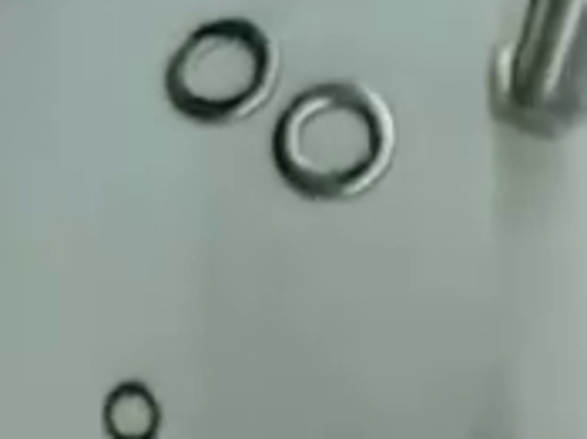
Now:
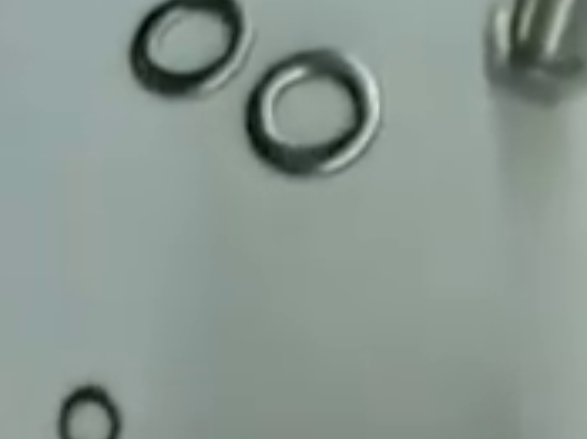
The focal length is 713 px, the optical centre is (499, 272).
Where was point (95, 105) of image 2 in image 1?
[130, 127]
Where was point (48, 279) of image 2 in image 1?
[90, 287]
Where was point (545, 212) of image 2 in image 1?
[540, 237]
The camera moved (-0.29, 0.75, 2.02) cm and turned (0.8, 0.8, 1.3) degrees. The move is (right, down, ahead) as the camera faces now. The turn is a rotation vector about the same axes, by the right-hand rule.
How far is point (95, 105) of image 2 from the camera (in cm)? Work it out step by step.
Same point in image 1: (130, 127)
Lens distortion: too large to triangulate
Estimated depth: about 16.7 cm
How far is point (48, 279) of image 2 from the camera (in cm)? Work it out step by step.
Same point in image 1: (90, 287)
Lens distortion: too large to triangulate
Estimated depth: about 15.5 cm
